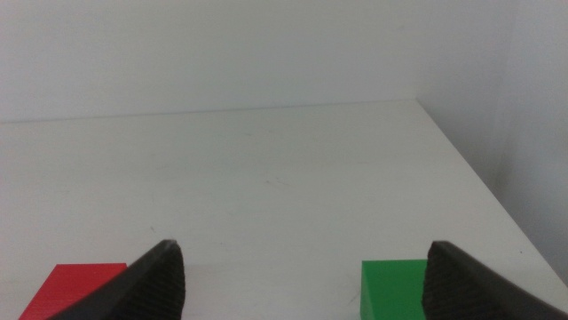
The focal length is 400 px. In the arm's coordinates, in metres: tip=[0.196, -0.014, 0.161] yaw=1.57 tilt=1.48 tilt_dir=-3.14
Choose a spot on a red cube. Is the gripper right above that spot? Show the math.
Red cube: at (75, 289)
Where the gripper would land: below the picture
Offset right in the picture: about -0.144 m
Offset up in the picture: about 0.101 m
Picture right, in the arm's axes = (cos(yaw), sin(yaw)) = (cos(1.57), sin(1.57)) = (0.001, 1.000)
Picture up, in the arm's axes = (-sin(yaw), cos(yaw)) = (-1.000, 0.001)
Move = offset right * picture right + offset up * picture up = -0.144 * (0.001, 1.000) + 0.101 * (-1.000, 0.001) = (-0.101, -0.144) m
Goal = tip + move = (0.196, -0.014) + (-0.101, -0.144) = (0.095, -0.158) m
Distance to move = sqrt((-0.101)^2 + (-0.144)^2) = 0.176 m
Lined up (within 0.02 m)? 0.176 >= 0.02, so no
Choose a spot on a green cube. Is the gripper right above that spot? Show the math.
Green cube: at (392, 286)
Where the gripper would land: below the picture
Offset right in the picture: about 0.055 m
Offset up in the picture: about 0.098 m
Picture right, in the arm's axes = (cos(yaw), sin(yaw)) = (cos(1.57), sin(1.57)) = (0.001, 1.000)
Picture up, in the arm's axes = (-sin(yaw), cos(yaw)) = (-1.000, 0.001)
Move = offset right * picture right + offset up * picture up = 0.055 * (0.001, 1.000) + 0.098 * (-1.000, 0.001) = (-0.098, 0.055) m
Goal = tip + move = (0.196, -0.014) + (-0.098, 0.055) = (0.098, 0.041) m
Distance to move = sqrt((-0.098)^2 + 0.055^2) = 0.112 m
Lined up (within 0.02 m)? 0.112 >= 0.02, so no
